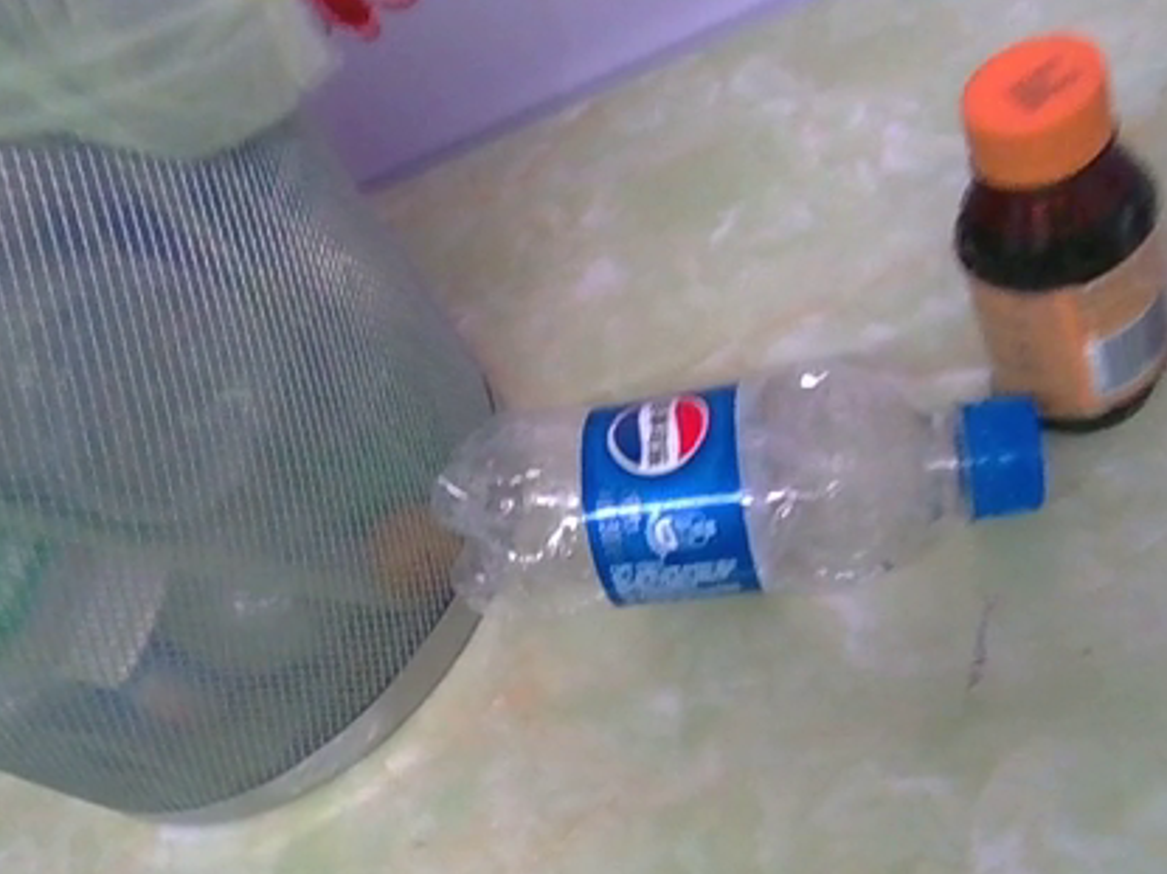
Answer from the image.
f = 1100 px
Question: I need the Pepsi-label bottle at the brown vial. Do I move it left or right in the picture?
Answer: right

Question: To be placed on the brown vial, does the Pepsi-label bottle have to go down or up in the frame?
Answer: up

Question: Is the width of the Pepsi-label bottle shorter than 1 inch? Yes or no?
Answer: no

